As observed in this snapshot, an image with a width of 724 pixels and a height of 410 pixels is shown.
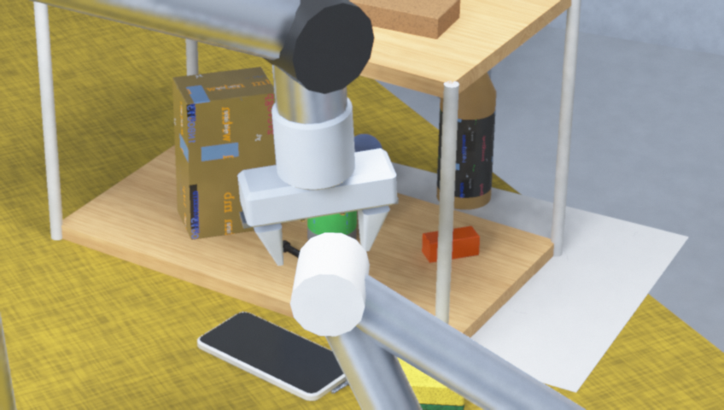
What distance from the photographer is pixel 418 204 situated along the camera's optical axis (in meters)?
2.150

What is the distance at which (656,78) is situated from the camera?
4379mm

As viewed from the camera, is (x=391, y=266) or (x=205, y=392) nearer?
(x=205, y=392)

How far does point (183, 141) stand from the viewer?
2.043m

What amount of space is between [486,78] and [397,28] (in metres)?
0.290

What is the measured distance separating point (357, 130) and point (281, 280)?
0.378 meters

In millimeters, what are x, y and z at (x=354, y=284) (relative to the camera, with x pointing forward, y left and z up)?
(1391, 5, -57)

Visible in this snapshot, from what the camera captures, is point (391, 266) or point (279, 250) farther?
point (391, 266)

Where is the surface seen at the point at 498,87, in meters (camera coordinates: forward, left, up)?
(4.326, -0.300, 0.259)

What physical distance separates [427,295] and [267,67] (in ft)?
1.959

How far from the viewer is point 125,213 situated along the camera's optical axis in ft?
6.967

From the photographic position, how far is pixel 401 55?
1.804m

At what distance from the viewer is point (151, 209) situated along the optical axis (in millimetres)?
2132

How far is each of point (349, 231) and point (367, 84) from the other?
423 mm

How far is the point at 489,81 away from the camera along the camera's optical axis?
2123 mm

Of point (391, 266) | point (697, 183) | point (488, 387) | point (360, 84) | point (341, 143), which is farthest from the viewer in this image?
point (697, 183)

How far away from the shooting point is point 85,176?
2.230 meters
